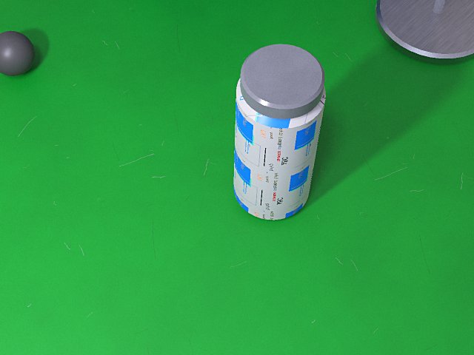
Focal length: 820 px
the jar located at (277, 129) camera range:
55.8 cm
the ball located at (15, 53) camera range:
71.4 cm
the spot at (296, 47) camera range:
57.0 cm
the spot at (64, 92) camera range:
73.5 cm
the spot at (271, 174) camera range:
60.4 cm
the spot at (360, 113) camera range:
72.8 cm
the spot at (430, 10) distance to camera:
77.8 cm
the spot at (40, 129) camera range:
71.2 cm
